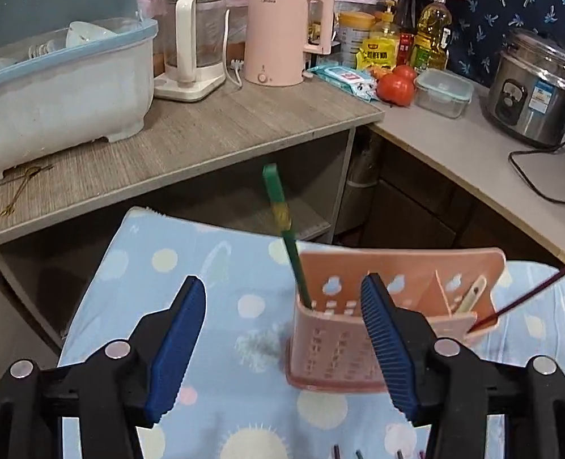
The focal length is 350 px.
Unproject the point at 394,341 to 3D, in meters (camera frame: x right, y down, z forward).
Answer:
(0.030, 0.031, 0.088)

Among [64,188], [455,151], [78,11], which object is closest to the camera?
[64,188]

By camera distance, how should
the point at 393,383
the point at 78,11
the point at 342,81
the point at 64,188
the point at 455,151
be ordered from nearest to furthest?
1. the point at 393,383
2. the point at 64,188
3. the point at 78,11
4. the point at 455,151
5. the point at 342,81

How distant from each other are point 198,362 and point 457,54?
1277 mm

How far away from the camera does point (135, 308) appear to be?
1.216ft

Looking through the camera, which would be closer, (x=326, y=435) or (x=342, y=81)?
(x=326, y=435)

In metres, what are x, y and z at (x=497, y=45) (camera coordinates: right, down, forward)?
(0.720, -0.588, 0.876)

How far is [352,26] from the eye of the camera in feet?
2.69

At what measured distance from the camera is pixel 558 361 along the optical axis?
31.8 cm

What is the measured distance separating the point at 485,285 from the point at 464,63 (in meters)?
1.10

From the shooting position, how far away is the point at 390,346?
89 millimetres

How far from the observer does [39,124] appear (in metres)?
0.41

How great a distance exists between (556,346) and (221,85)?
2.613 ft

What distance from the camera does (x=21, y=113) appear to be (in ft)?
1.23

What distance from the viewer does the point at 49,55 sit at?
0.35 m

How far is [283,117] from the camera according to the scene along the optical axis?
62.7 centimetres

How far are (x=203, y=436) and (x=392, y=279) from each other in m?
0.23

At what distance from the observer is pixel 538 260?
0.50 m

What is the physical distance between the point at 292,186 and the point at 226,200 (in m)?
0.20

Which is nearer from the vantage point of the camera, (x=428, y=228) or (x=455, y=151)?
(x=455, y=151)

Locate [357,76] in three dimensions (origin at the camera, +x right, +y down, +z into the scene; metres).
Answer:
(0.190, -0.377, 0.797)

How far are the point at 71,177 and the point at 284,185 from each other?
26.60 inches

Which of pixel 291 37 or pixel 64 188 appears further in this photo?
pixel 291 37
